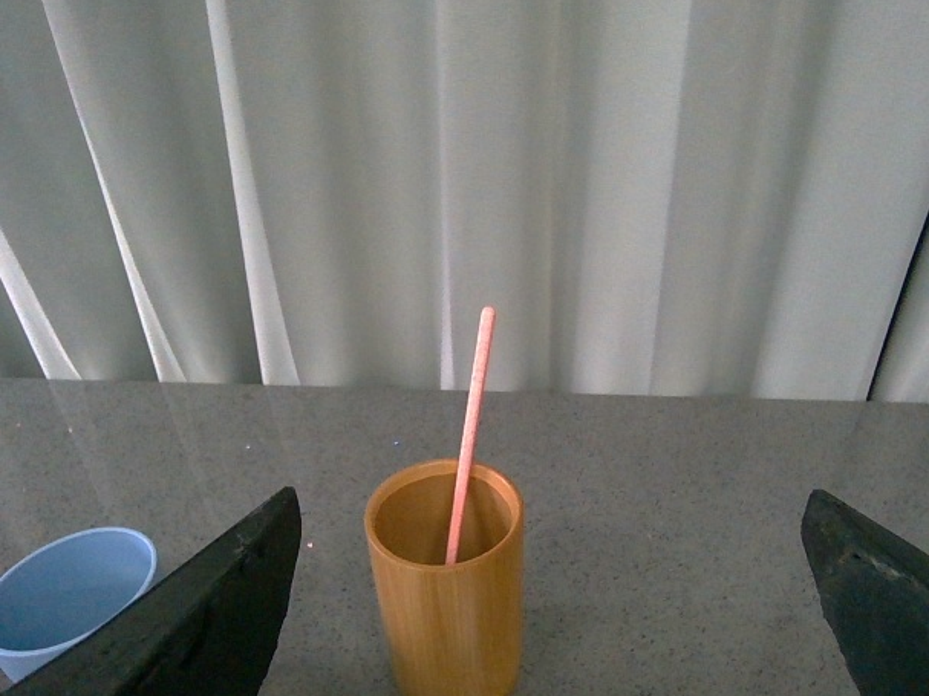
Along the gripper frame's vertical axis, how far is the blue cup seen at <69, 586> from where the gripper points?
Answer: The gripper's vertical error to the blue cup seen at <69, 586>, expressed in its own frame, is 20.9 cm down.
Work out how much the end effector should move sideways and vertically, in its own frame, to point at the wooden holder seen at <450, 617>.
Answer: Go 2.8 cm to the left and 18.6 cm down.
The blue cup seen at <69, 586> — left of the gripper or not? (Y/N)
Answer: Y
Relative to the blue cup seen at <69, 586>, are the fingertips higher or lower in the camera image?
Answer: In the camera image, the fingertips appear higher than the blue cup seen at <69, 586>.
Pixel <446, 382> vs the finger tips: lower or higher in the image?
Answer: Pixel <446, 382> is higher in the image.
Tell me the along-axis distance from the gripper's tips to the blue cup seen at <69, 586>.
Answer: Roughly 15.7 cm ahead of the tips.
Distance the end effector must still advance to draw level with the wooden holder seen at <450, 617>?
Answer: About 12.2 cm, forward only.
